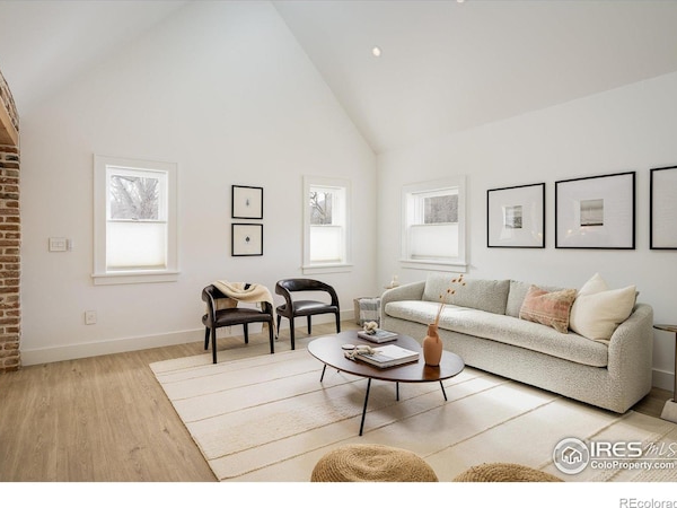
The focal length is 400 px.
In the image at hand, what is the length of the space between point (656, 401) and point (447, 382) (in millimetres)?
1492

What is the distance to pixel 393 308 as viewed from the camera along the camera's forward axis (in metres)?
4.53

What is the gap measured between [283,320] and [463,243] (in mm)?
2514

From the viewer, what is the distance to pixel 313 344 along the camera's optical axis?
3176mm

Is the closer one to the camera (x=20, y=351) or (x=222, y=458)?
(x=222, y=458)

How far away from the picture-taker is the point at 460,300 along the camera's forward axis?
437cm

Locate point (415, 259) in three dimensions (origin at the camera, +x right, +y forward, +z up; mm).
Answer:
(1085, 5636, -71)

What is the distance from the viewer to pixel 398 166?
5.76 metres

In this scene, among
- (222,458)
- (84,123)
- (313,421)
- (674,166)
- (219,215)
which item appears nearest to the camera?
(222,458)

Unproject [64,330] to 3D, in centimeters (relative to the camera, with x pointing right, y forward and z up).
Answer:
(-272, 391, -76)

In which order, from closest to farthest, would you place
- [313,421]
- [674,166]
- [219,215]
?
[313,421], [674,166], [219,215]

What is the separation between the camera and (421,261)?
5.44 metres

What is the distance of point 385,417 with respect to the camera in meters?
2.72

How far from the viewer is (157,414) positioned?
108 inches

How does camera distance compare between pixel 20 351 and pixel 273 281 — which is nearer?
pixel 20 351

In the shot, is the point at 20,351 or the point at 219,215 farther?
the point at 219,215

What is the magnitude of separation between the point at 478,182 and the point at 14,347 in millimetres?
5053

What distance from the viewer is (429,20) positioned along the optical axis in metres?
3.93

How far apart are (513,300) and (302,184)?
2985 millimetres

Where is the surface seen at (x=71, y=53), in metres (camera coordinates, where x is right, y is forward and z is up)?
(-2.19, 3.23, 1.64)

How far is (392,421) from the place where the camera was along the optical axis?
265 centimetres

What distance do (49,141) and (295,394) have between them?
10.9 feet

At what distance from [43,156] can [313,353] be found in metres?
3.21
